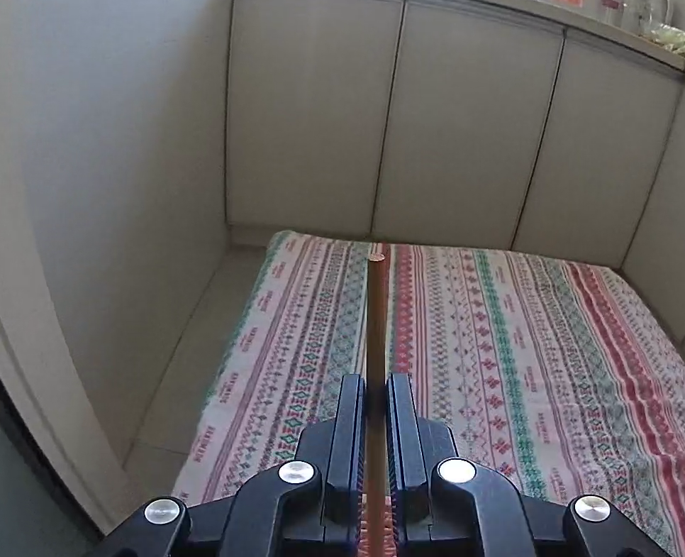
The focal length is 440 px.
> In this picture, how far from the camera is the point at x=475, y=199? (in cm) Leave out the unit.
111.5
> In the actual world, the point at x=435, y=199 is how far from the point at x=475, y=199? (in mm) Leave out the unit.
108
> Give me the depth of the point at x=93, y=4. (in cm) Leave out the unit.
39.5
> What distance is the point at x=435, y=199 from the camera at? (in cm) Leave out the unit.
112.4
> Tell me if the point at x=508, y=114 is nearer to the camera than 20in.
No
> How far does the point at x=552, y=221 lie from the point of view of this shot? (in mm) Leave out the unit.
1133
